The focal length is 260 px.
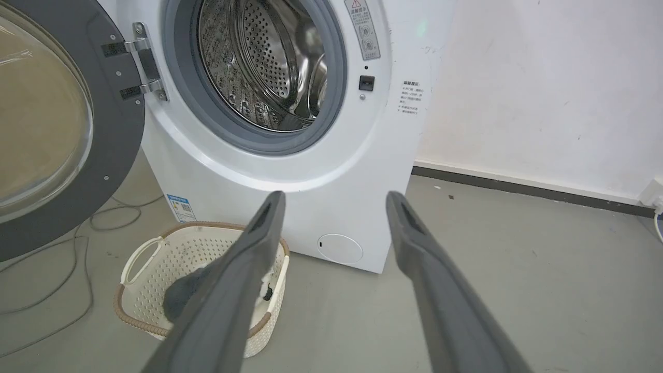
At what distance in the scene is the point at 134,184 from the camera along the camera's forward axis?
958 millimetres

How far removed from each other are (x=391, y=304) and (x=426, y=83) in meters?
0.51

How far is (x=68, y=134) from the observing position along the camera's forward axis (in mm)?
397

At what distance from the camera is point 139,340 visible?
529mm

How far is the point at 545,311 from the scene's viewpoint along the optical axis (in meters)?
0.61

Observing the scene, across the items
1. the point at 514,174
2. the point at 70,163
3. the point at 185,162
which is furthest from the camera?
the point at 514,174

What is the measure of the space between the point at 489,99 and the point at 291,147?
672 mm

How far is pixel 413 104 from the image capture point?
0.37 metres

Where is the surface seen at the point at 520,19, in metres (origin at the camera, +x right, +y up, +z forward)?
(0.502, 0.439, 0.639)

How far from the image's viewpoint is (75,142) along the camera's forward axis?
1.336 feet

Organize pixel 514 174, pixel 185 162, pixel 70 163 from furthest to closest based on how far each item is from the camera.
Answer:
1. pixel 514 174
2. pixel 185 162
3. pixel 70 163

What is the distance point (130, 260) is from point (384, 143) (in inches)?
20.90

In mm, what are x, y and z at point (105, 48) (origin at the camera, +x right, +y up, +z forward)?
(-368, 226, 396)

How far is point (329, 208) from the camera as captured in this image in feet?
1.81

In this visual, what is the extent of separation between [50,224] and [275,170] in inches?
15.57

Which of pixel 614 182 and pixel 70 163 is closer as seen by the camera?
pixel 70 163

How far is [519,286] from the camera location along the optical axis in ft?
2.18

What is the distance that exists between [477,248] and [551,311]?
0.22 meters

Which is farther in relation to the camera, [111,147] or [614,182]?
[614,182]

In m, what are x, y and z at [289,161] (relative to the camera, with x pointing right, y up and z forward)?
(-0.085, 0.050, 0.526)

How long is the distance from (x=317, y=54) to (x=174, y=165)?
49.4 centimetres

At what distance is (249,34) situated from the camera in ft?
2.44
